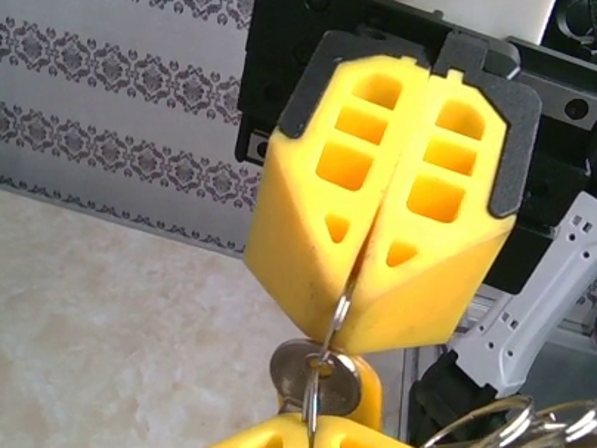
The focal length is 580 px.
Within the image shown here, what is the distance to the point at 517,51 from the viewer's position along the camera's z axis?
0.157 meters

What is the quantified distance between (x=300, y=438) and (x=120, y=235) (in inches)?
31.81

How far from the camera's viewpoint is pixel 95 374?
0.640 m

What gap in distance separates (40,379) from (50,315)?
0.096m

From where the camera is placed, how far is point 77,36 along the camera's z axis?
2.642ft

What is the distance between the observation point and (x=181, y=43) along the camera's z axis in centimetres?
78.1

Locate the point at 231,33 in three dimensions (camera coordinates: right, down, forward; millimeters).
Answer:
(-87, -248, 763)

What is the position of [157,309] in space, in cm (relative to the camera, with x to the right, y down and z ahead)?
(-17.9, 10.9, 74.1)

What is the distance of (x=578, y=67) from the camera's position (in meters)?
0.155

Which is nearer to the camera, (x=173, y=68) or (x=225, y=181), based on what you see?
(x=173, y=68)

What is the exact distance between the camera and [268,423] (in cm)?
8.7

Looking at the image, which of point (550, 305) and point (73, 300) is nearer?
point (550, 305)

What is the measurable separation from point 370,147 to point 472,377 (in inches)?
18.36

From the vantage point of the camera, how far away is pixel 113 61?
81.5 cm

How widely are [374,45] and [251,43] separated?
39mm

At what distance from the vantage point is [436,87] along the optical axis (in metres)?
0.130

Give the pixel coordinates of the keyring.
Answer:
[342,315]

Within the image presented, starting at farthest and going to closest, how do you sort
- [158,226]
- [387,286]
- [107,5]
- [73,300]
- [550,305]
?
[158,226]
[107,5]
[73,300]
[550,305]
[387,286]
